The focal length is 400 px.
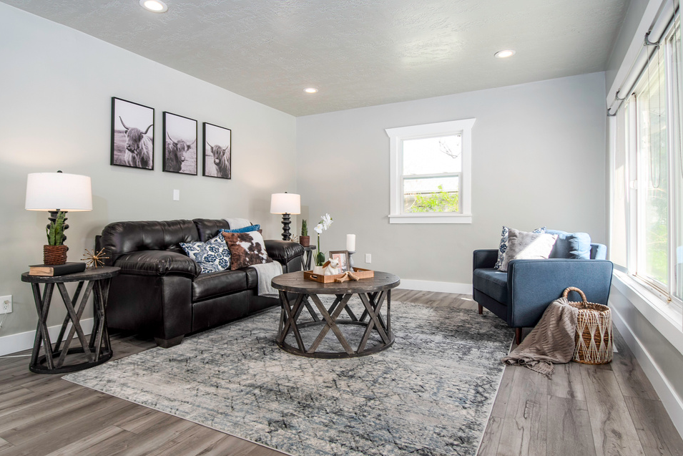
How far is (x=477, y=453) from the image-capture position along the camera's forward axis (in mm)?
1502

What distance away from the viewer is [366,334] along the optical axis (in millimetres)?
2656

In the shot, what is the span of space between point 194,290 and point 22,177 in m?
1.46

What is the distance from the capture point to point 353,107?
5.36 m

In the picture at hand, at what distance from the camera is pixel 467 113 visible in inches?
185

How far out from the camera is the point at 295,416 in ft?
5.90

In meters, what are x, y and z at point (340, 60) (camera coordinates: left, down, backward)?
(0.01, -1.58, -3.77)

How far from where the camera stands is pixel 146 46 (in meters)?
3.48

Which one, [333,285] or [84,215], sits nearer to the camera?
[333,285]

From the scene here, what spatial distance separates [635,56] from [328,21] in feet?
6.99

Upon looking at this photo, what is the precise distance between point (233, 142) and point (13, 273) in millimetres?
2525

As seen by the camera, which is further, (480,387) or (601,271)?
(601,271)

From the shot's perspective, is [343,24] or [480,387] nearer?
[480,387]

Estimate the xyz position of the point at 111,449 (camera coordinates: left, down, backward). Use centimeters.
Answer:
(90, 87, -157)

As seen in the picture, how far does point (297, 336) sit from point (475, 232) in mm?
2834

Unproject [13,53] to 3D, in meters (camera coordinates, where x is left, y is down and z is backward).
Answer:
(2.29, -1.22, -2.84)

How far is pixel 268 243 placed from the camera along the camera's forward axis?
4.15m

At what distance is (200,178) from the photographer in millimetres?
4304

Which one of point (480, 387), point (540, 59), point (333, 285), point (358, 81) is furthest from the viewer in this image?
point (358, 81)

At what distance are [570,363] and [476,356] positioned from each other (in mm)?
565

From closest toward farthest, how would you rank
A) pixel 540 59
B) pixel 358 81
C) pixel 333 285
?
pixel 333 285, pixel 540 59, pixel 358 81

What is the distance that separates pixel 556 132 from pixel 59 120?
462cm

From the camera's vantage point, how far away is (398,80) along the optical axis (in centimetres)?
430
